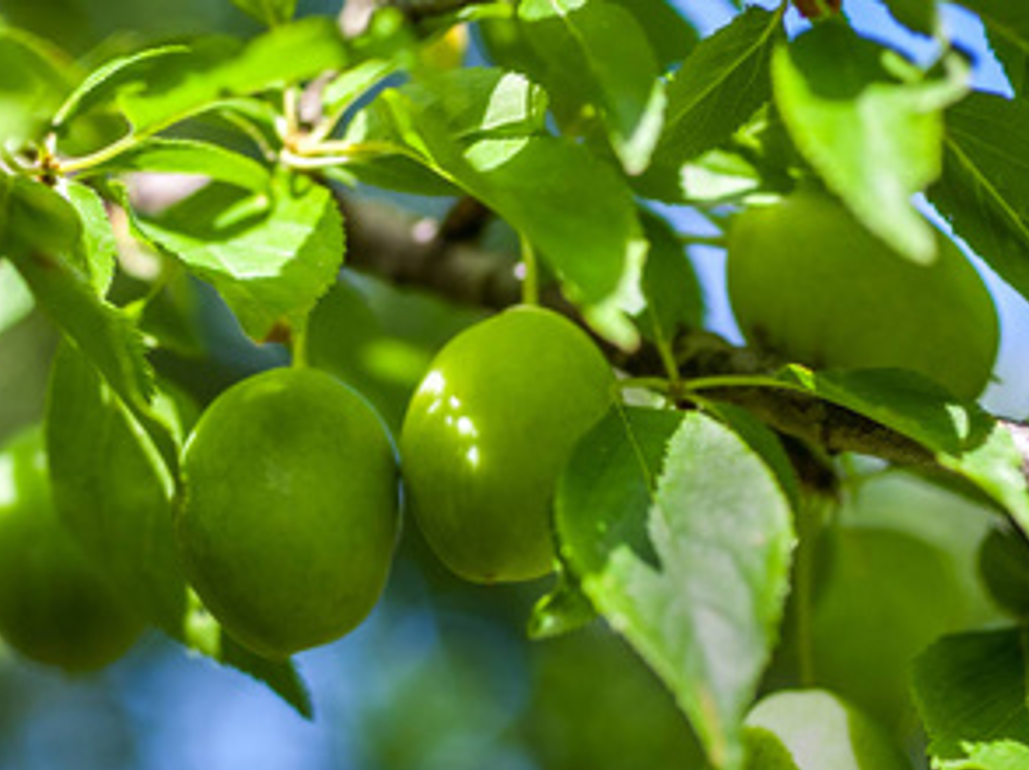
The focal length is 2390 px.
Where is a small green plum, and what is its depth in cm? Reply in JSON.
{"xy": [288, 509], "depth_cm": 27.6}
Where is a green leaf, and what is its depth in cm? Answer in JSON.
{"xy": [134, 516], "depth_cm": 30.7}
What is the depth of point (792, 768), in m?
0.288
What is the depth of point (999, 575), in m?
0.323
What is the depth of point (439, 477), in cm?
27.3
